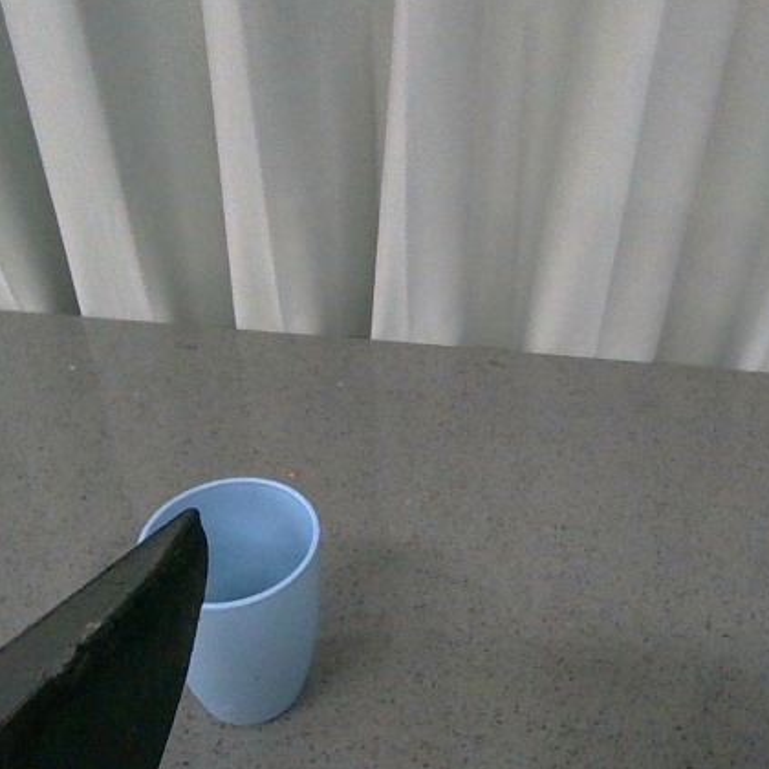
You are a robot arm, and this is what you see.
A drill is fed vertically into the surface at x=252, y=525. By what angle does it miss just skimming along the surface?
5°
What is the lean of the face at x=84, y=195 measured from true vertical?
8°
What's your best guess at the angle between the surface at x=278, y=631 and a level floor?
82°
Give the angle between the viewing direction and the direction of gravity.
59°
